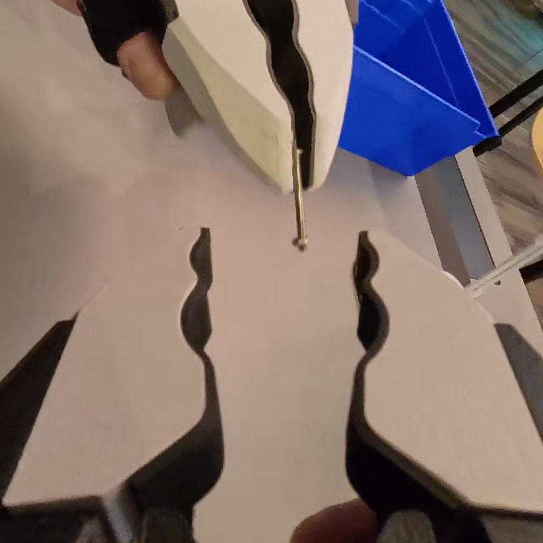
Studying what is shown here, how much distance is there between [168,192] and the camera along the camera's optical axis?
318 millimetres

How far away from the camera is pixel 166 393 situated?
7.9 cm

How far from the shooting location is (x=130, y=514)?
0.066 m

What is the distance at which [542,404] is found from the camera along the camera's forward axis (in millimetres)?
76

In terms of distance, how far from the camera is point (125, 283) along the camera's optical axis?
0.104 meters

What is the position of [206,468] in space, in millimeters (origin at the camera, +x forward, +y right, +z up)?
(75, -10, -30)

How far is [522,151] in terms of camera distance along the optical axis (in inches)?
136.10

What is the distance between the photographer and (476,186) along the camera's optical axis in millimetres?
644

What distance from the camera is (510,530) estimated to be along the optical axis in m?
0.060

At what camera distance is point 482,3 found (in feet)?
15.194
